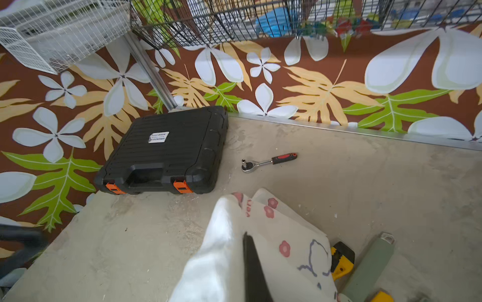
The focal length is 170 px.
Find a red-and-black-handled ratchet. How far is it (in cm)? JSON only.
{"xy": [248, 167], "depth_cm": 45.8}
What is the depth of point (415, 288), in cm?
26.3
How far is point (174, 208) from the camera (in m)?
0.46
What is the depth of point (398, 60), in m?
0.34
